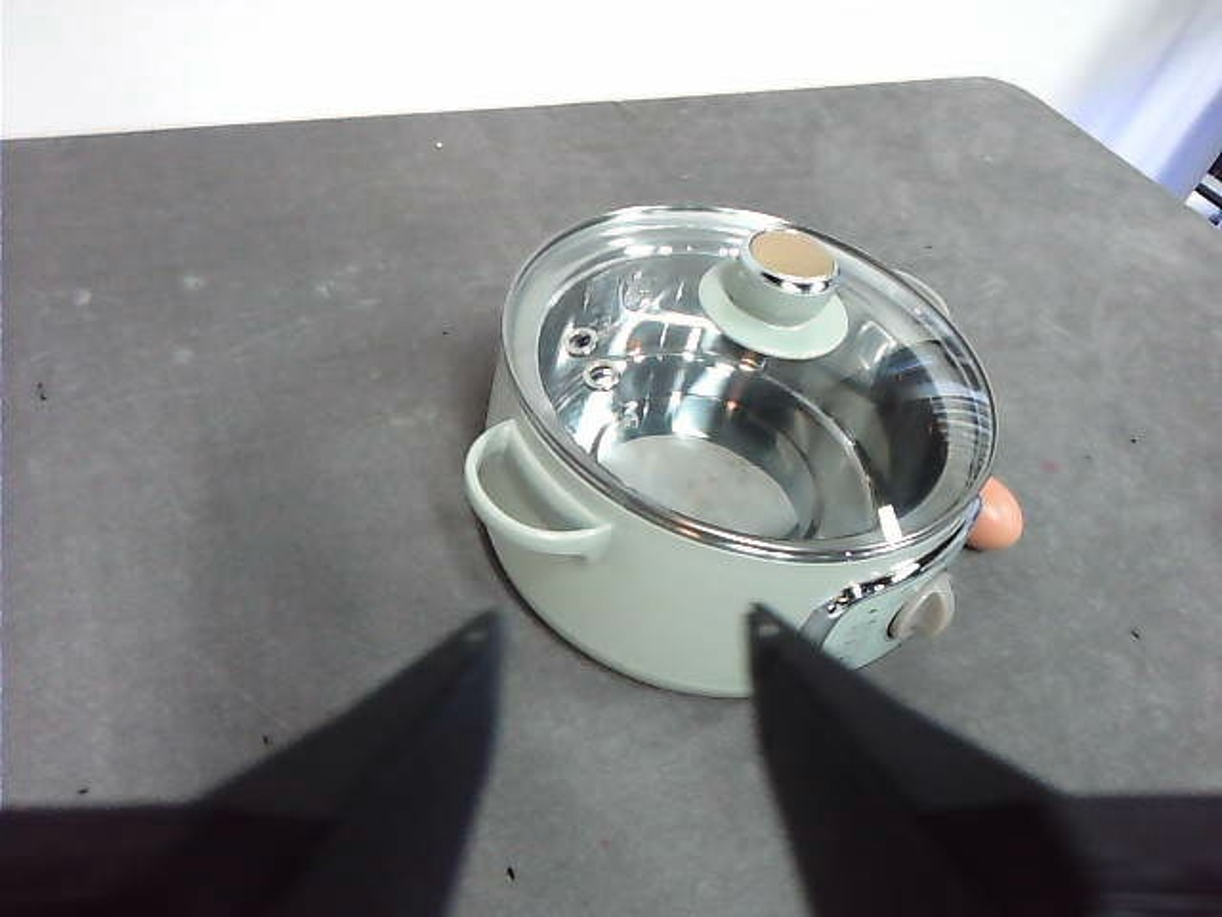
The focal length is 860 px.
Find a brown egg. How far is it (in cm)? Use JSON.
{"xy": [999, 524], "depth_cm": 51.3}
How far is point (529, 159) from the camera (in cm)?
74.1
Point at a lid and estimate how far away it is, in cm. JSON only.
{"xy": [799, 430], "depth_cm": 51.1}
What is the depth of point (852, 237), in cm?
75.3
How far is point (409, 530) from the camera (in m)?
0.470
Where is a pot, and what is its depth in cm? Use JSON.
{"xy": [739, 411], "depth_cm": 51.8}
